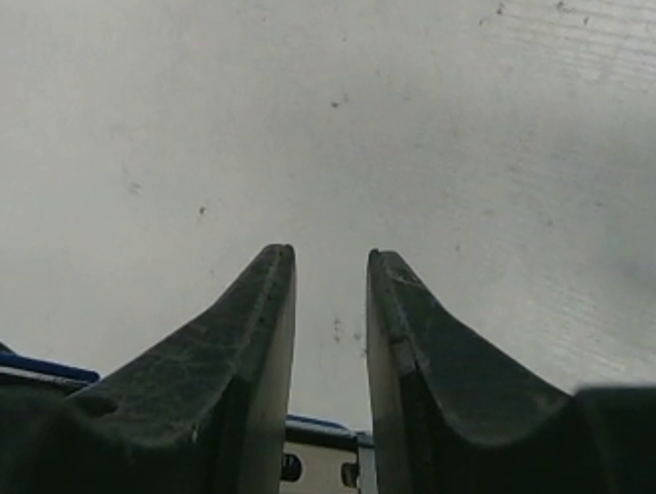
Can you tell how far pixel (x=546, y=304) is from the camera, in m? roughly 0.292 meters
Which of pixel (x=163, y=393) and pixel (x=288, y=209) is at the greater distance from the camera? pixel (x=288, y=209)
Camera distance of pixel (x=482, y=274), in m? roughly 0.306 meters
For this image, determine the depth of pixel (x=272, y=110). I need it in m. roughly 0.362 meters
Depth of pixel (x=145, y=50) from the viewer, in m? roughly 0.410 meters
